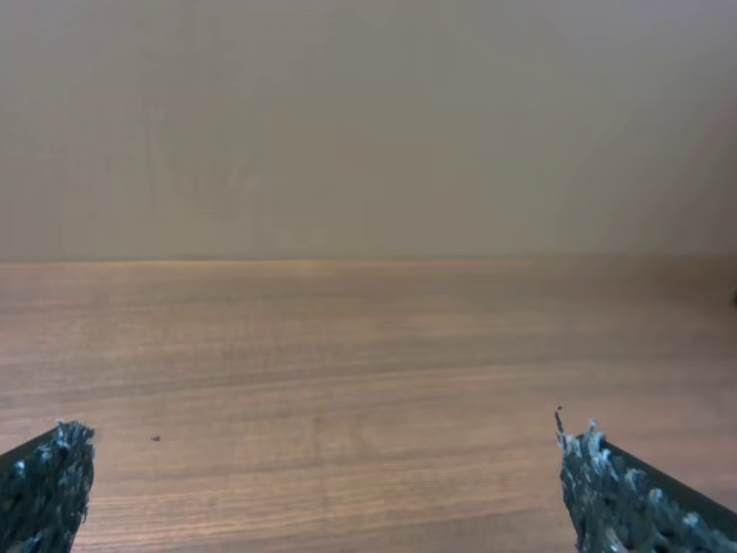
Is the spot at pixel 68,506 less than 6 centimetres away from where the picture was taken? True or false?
False.
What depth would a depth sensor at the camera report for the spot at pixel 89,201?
Around 55 centimetres.
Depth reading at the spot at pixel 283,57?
Around 53 centimetres.
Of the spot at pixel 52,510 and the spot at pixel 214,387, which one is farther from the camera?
The spot at pixel 214,387.
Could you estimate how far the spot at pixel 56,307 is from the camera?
Around 49 centimetres.
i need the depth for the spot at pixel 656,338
Around 57 centimetres.
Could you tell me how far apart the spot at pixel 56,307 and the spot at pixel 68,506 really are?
Around 49 centimetres.
